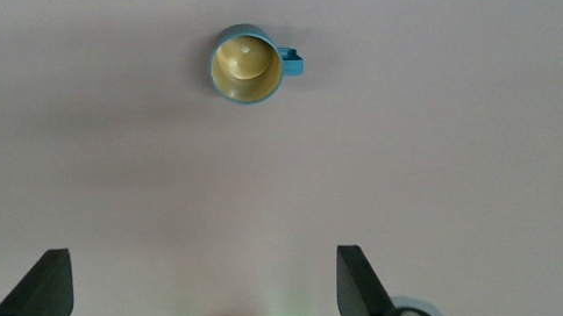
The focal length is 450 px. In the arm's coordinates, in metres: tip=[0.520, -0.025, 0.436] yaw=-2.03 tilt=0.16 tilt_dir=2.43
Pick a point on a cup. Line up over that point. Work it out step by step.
Cup: at (248, 66)
Spot straight below the gripper: (235, 48)
Offset right in the picture ≈ 0.016 m
Offset up in the picture ≈ -0.023 m
Picture right, in the arm's axes = (cos(yaw), sin(yaw)) = (cos(-2.03), sin(-2.03)) = (-0.443, -0.896)
Picture up, in the arm's axes = (-sin(yaw), cos(yaw)) = (0.896, -0.443)
Move = offset right · picture right + offset up · picture up = 0.016 · (-0.443, -0.896) + (-0.023) · (0.896, -0.443) = (-0.028, -0.004) m
Goal = tip + move = (0.520, -0.025) + (-0.028, -0.004) = (0.492, -0.029) m
Distance to move = √((-0.028)² + (-0.004)²) = 0.028 m
Lined up already (within 0.02 m)? 0.028 ≥ 0.02, so no
